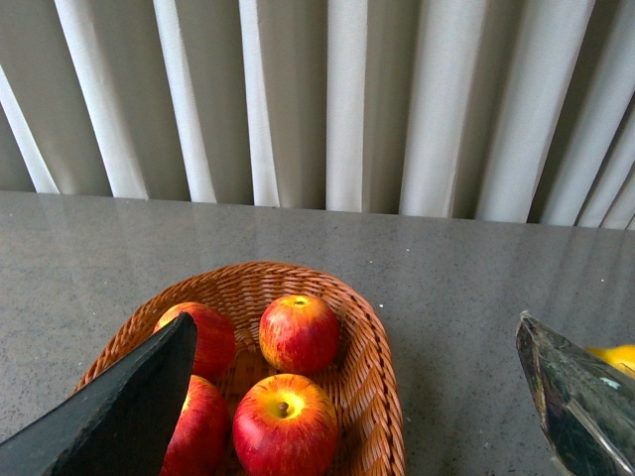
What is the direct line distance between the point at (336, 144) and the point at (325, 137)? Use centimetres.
Approximately 5.7 centimetres
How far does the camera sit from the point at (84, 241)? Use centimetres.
Approximately 62.7 centimetres
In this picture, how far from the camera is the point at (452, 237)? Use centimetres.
Approximately 63.0 centimetres
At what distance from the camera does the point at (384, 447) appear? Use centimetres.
Approximately 25.9 centimetres
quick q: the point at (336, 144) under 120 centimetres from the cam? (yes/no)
Yes
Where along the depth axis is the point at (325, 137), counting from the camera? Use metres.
Approximately 0.686 metres
